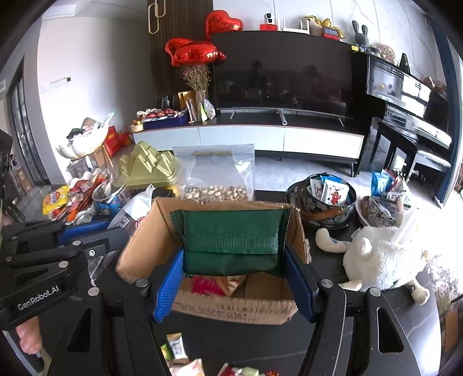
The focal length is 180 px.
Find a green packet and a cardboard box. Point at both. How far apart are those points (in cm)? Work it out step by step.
Green packet: pixel (222, 242), depth ~ 11.2 cm
Cardboard box: pixel (150, 242), depth ~ 26.6 cm
Offset across the image ~ 13.8 cm
Depth offset = 26.6 - 11.2 = 15.4 cm
Total distance = sqrt(offset across the image**2 + depth offset**2) = sqrt(13.8**2 + 15.4**2) = 20.7 cm
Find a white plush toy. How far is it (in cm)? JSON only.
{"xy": [375, 260], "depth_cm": 23.0}
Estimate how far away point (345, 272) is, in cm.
30.3
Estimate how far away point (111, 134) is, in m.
1.92
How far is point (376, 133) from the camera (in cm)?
136.0
